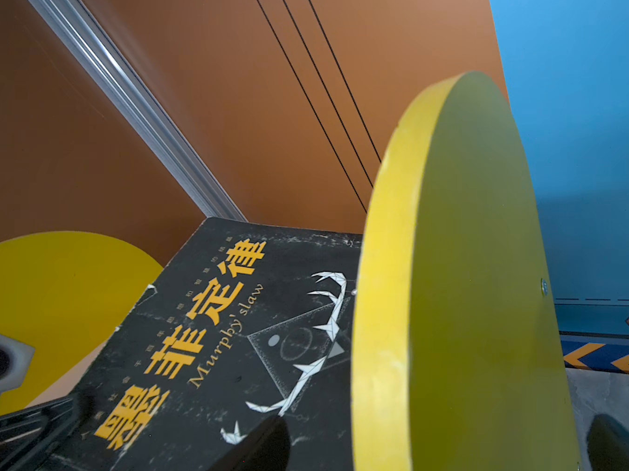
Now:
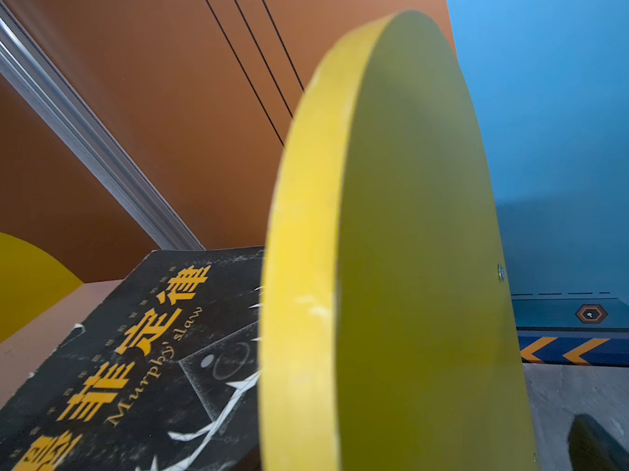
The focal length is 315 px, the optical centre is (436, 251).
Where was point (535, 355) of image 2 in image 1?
[581, 361]
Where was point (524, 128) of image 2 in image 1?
[571, 127]
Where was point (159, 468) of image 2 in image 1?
[241, 433]
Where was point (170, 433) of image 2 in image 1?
[248, 403]
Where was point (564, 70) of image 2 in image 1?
[616, 65]
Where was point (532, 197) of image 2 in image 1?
[578, 197]
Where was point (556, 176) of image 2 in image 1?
[605, 175]
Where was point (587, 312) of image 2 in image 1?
out of view
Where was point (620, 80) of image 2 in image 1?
out of view
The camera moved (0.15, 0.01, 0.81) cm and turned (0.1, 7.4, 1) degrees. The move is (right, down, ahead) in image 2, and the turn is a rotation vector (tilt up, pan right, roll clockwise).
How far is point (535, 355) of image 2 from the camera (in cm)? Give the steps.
Same point in image 1: (581, 361)
Lens distortion: small
With the camera's turn undone = (581, 361) rotated by (-0.1, -7.4, -1) degrees = (536, 354)
Disparity in x = 536 - 535 = 1 px, too small to triangulate
Depth by eye ≈ 59.9 cm
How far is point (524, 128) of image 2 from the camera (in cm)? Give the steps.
Same point in image 1: (571, 127)
Lens distortion: small, but non-square pixels can throw off triangulation
Depth by eye ≈ 36.6 cm
